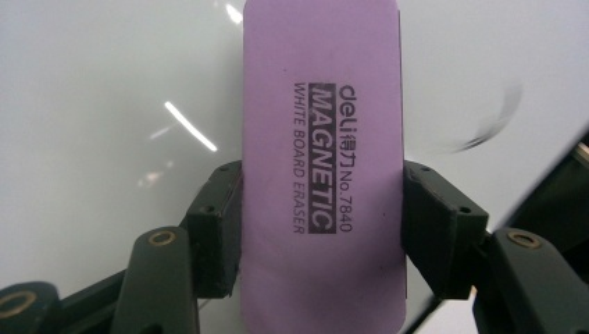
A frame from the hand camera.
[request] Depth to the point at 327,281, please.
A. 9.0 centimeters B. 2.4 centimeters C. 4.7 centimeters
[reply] A
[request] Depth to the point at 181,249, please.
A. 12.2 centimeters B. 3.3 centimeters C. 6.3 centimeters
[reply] C
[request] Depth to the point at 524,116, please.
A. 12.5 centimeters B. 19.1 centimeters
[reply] A
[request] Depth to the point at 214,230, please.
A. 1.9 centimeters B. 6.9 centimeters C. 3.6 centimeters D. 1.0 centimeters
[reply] B
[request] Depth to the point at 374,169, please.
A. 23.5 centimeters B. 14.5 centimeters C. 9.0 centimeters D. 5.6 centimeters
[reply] C
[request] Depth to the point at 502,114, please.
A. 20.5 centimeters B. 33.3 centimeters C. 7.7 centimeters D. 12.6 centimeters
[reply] D
